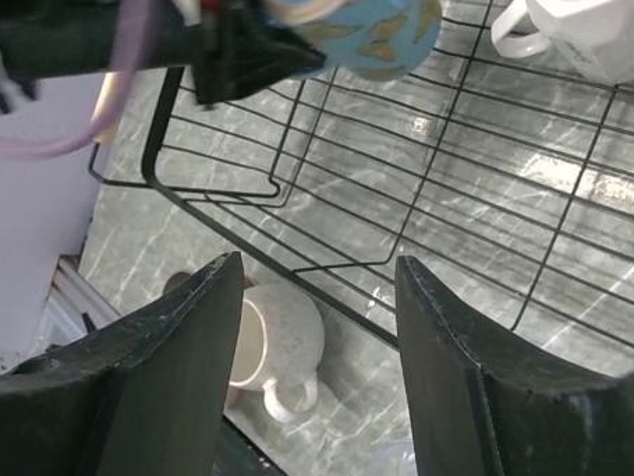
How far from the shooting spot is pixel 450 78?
1.520 feet

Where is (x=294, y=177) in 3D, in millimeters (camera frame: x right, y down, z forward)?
(-23, -63, 571)

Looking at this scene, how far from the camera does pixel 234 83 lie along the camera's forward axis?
0.370 metres

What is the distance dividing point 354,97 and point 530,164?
0.188m

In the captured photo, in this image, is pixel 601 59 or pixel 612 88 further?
pixel 612 88

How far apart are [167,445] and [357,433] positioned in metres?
0.447

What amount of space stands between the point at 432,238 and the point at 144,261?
16.90 inches

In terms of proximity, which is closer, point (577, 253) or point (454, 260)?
point (577, 253)

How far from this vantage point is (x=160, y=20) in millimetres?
317

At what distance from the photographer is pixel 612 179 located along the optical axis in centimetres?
37.8

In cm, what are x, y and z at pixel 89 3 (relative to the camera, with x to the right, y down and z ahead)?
(-13.0, -13.4, 30.8)

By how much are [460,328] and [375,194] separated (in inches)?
16.54

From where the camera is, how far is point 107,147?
0.844 meters

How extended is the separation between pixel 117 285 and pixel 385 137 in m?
0.466

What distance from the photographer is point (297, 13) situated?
1.075 ft

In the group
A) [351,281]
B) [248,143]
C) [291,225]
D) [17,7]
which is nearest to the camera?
[17,7]

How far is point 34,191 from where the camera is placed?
32.01 inches

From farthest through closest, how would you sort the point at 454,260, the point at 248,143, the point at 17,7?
1. the point at 248,143
2. the point at 454,260
3. the point at 17,7

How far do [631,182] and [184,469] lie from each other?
0.372 m

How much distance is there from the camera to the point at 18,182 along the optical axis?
79.1 cm

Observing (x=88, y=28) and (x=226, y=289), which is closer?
(x=226, y=289)

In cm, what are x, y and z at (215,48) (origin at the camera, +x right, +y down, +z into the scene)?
(-6.3, -11.7, 33.2)

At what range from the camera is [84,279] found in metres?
0.837
